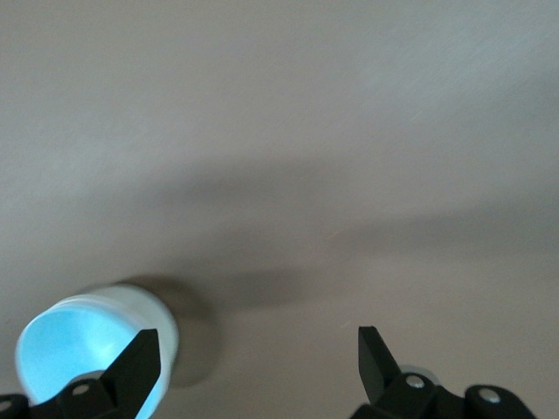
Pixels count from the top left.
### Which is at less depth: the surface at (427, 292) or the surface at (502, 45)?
surface at (502, 45)

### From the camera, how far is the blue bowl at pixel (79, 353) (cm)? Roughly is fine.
28

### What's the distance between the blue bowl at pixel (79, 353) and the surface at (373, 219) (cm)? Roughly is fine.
27

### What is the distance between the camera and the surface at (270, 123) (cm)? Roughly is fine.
26

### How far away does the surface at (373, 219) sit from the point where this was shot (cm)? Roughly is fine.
26

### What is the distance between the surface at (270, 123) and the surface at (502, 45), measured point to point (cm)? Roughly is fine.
17

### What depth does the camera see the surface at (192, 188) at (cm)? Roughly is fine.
28

